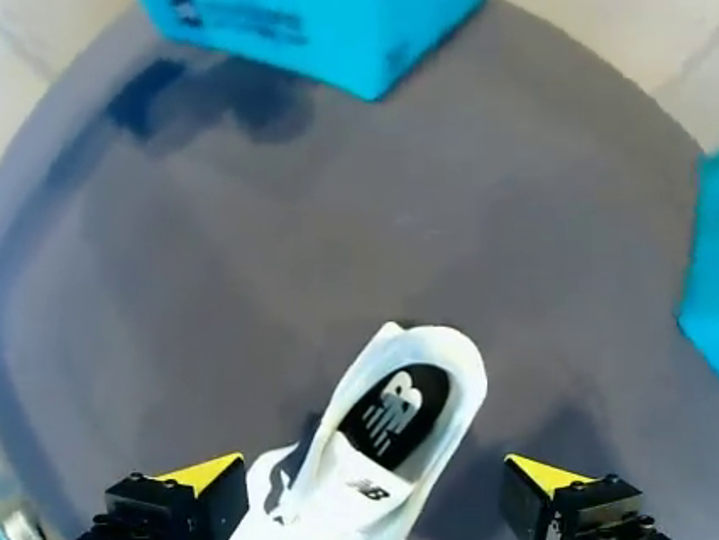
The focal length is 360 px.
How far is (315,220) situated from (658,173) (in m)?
0.433

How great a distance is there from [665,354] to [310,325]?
378mm

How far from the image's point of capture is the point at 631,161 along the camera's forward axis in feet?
1.091

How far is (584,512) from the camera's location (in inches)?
2.02

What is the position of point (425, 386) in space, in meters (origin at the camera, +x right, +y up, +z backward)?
(0.045, -0.079, -0.232)

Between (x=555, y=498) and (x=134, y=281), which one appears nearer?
(x=555, y=498)

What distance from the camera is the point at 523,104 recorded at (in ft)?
1.133

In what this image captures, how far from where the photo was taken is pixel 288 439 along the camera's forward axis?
0.873ft

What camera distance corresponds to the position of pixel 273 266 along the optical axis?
0.301 m

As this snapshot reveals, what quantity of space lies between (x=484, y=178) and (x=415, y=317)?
0.495 ft

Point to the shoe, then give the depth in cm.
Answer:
(352,476), 17.2 cm

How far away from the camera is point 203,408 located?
0.272m

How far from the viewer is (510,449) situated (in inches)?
10.25

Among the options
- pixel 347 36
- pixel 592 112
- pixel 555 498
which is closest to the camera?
pixel 555 498

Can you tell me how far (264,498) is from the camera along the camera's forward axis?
214 millimetres

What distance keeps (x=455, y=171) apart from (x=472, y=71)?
15.0 cm

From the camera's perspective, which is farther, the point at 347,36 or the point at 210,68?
the point at 210,68

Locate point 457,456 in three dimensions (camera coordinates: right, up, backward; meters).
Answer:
(0.083, -0.154, -0.260)
